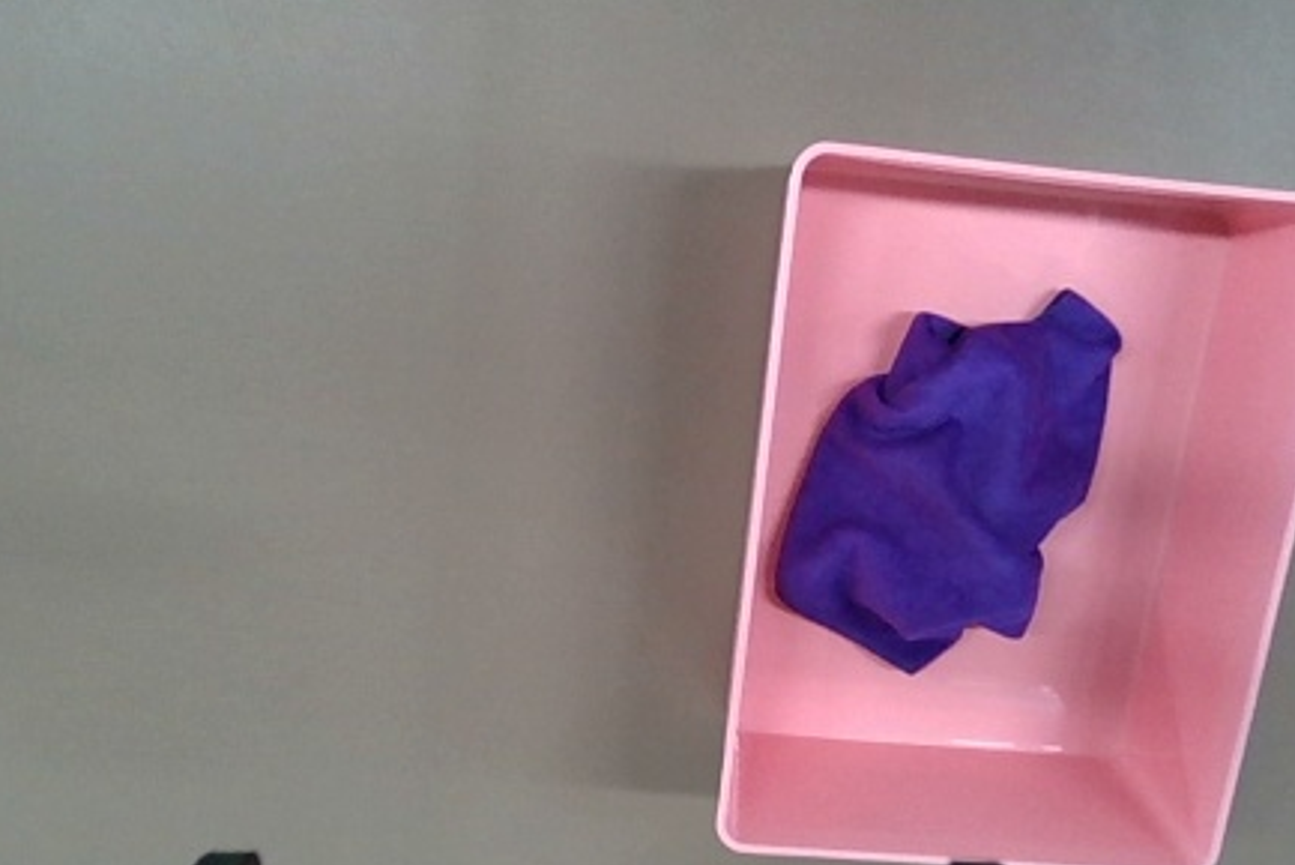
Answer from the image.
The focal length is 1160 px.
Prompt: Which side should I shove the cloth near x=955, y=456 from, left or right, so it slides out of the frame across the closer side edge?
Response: left

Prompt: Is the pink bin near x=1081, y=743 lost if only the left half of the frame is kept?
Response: yes

